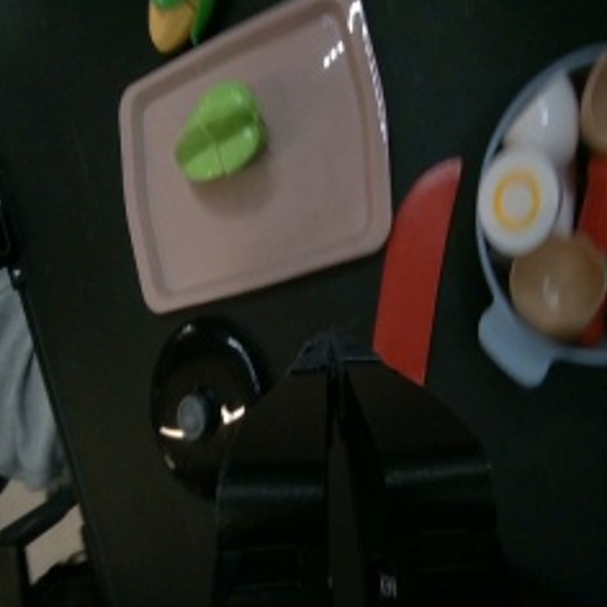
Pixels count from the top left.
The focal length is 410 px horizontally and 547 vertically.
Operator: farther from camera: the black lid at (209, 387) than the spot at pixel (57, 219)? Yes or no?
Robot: No
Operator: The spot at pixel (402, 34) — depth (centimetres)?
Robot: Approx. 29.3 centimetres
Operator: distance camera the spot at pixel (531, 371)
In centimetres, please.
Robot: Approx. 23.2 centimetres
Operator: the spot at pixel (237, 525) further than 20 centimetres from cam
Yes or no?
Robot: No
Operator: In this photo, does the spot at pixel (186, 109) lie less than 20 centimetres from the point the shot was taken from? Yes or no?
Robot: No
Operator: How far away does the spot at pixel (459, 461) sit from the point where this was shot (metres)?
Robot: Approx. 0.072 metres
